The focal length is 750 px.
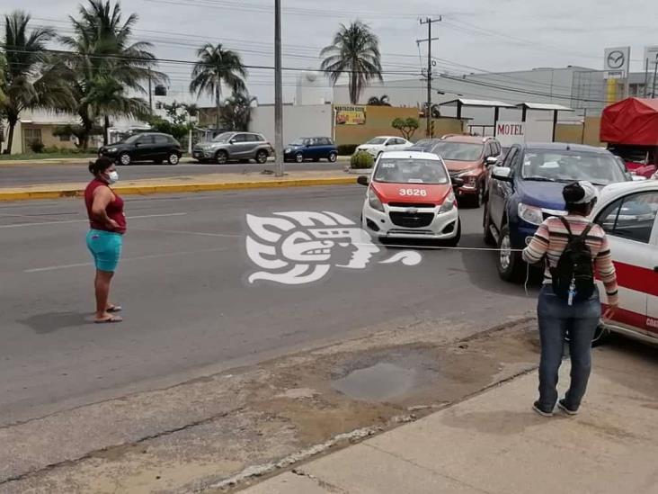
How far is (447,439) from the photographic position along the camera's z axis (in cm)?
475

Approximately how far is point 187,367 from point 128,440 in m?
1.56

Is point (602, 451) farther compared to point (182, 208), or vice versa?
point (182, 208)

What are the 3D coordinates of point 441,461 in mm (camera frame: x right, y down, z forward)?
(666, 1262, 4418)

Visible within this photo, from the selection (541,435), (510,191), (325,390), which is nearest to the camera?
(541,435)

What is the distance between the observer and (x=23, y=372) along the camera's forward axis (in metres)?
5.98

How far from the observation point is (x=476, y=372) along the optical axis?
20.7 feet

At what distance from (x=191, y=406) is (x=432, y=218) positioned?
762 cm

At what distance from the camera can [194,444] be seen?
469 cm

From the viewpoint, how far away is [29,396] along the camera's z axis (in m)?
5.47

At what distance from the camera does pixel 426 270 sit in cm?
1081

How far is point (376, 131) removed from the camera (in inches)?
2461

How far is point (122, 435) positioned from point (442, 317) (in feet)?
14.1

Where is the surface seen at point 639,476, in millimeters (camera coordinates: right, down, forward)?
(1790, 1321, 4316)

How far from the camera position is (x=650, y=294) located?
6.24 metres

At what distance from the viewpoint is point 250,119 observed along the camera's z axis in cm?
6794

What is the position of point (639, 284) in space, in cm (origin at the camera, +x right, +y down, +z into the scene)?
(264, 32, 636)

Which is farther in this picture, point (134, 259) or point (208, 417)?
point (134, 259)

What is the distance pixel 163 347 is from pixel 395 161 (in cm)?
793

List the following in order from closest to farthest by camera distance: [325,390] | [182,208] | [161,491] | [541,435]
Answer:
[161,491] < [541,435] < [325,390] < [182,208]

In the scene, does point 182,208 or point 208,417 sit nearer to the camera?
point 208,417

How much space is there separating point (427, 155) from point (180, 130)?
142 feet

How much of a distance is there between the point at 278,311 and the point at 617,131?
18.8m
